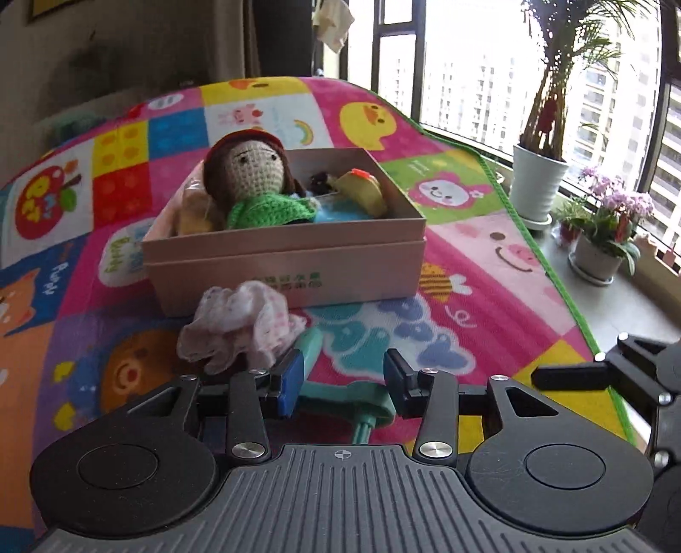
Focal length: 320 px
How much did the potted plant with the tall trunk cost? The photo can't show what the plant cost.
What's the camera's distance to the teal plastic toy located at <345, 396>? Looks like 0.139 metres.
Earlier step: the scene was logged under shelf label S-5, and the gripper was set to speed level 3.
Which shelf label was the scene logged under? The scene was logged under shelf label S-5.
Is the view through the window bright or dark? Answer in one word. Bright
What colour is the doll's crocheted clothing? Bright green
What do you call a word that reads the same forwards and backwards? A palindrome
